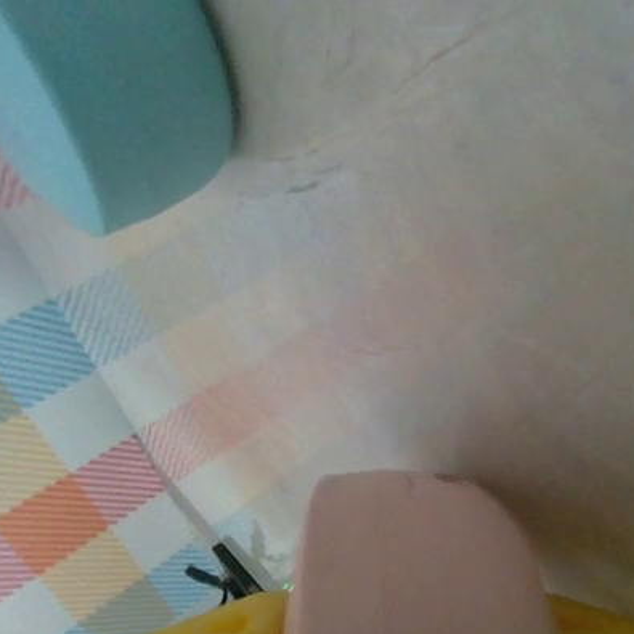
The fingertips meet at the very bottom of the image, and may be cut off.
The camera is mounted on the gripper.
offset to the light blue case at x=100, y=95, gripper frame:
0.035 metres left / 0.071 metres up / 0.011 metres forward.
